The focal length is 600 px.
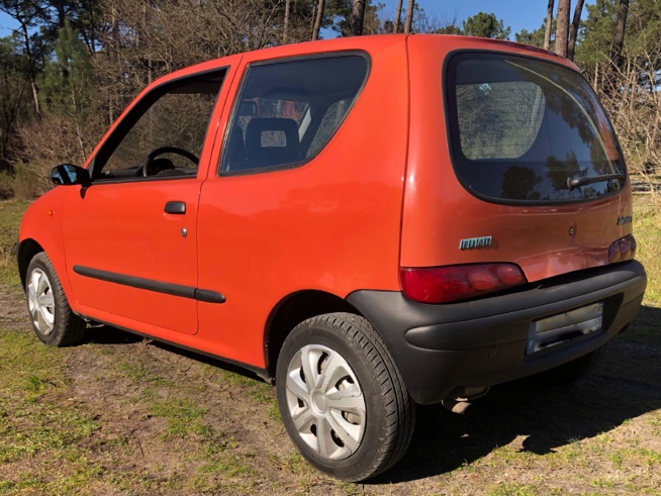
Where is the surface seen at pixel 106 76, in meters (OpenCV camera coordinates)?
(-6.65, -5.10, 17.83)

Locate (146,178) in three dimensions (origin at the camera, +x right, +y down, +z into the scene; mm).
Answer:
(-1067, -403, 3471)

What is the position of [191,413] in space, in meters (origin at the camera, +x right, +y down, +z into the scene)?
(-0.75, 0.89, 3.24)

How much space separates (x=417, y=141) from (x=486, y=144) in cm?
33

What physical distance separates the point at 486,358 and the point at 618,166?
1.43 metres

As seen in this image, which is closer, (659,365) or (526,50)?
(526,50)

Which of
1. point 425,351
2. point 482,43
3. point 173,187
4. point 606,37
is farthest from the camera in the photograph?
point 606,37

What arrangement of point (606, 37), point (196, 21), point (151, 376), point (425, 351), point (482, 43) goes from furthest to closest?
point (606, 37) → point (196, 21) → point (151, 376) → point (482, 43) → point (425, 351)

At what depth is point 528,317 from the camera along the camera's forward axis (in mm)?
2314

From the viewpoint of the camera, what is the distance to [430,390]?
2234 mm

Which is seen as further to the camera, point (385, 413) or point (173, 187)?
point (173, 187)

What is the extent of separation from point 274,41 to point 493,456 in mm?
15385

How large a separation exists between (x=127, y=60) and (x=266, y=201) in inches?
643

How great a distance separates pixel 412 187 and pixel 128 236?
192 cm

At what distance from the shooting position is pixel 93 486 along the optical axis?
2.51 m

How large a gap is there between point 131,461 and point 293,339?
0.93 meters

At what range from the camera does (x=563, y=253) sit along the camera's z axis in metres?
2.55

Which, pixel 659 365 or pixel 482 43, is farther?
pixel 659 365

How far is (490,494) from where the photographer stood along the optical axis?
2418mm

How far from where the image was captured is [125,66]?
57.2 ft

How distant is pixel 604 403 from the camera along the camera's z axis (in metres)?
3.35

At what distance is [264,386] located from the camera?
11.8ft

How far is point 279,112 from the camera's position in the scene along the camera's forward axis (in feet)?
9.91
